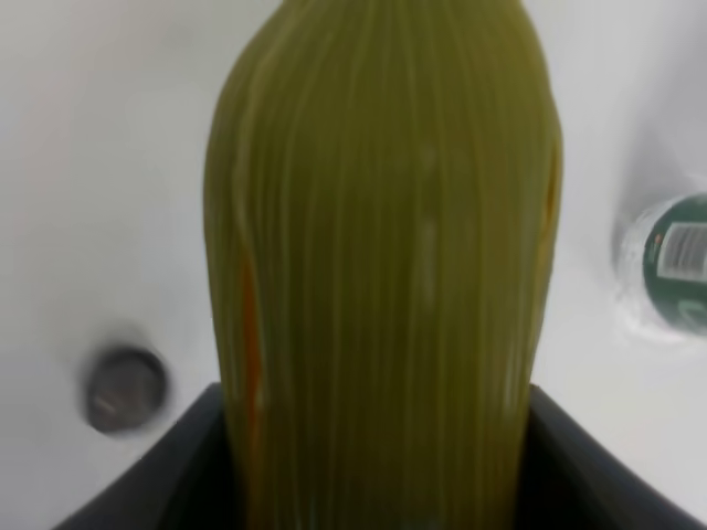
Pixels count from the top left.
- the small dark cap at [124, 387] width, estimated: 3.3 cm
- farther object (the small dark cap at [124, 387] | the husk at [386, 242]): the small dark cap
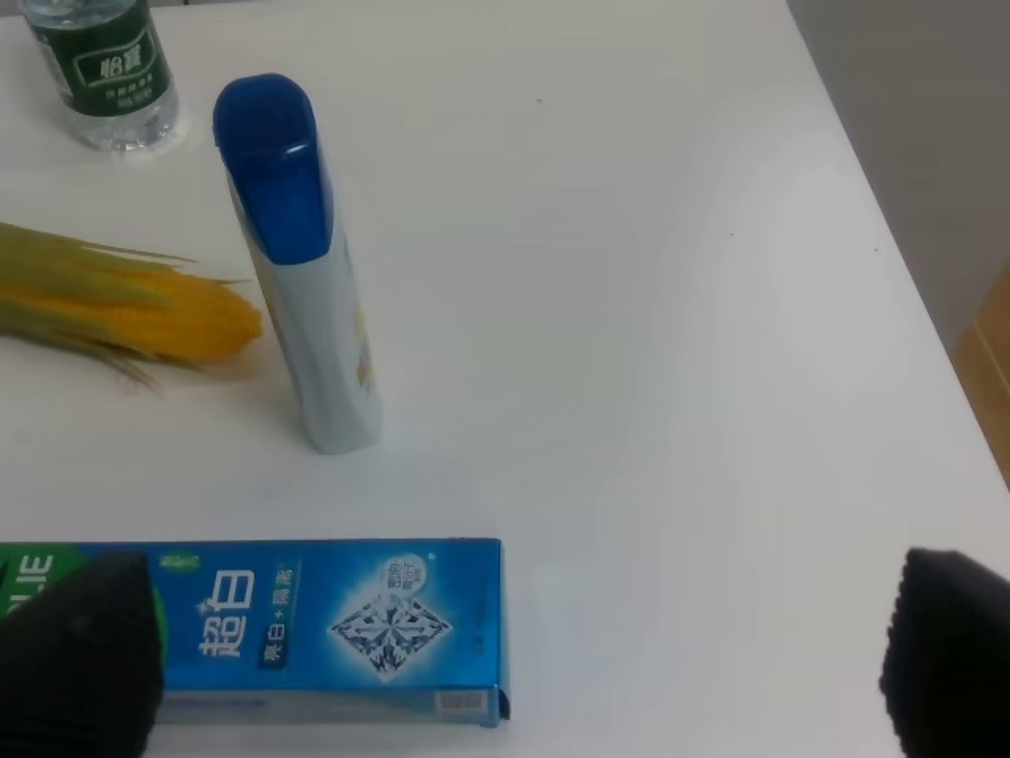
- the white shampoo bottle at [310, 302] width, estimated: 3.2 cm
